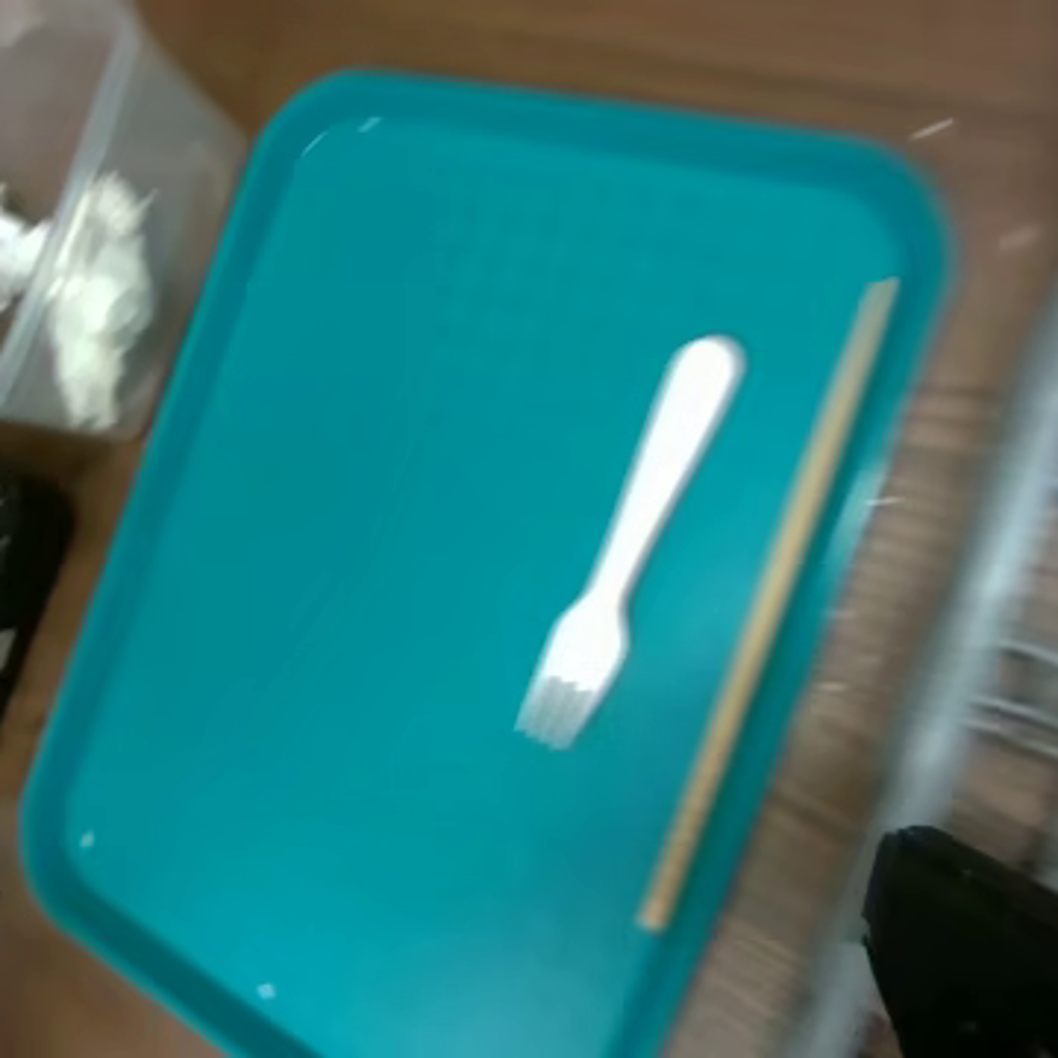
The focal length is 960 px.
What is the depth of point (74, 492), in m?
0.49
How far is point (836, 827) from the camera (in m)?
0.32
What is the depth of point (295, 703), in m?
0.41
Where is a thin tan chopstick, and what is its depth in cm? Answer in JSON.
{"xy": [877, 307], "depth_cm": 33.3}
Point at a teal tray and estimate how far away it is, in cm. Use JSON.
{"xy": [348, 868], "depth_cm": 39.2}
